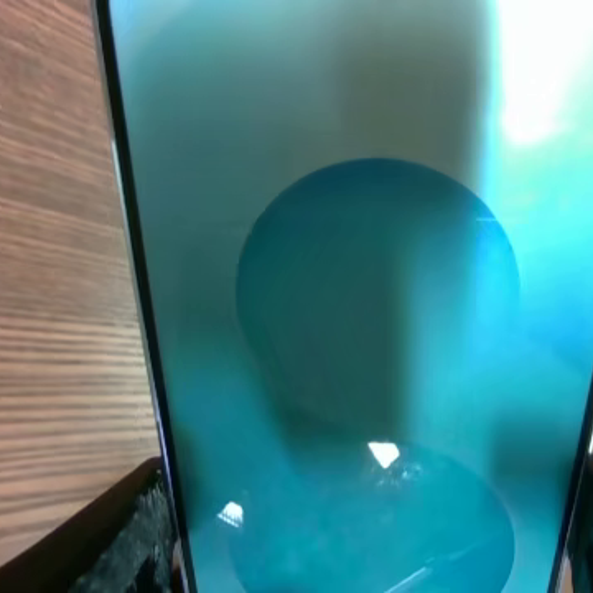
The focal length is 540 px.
To touch the phone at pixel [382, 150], the robot must shift its gripper 0.2 cm right, 5.8 cm up and 0.2 cm forward.
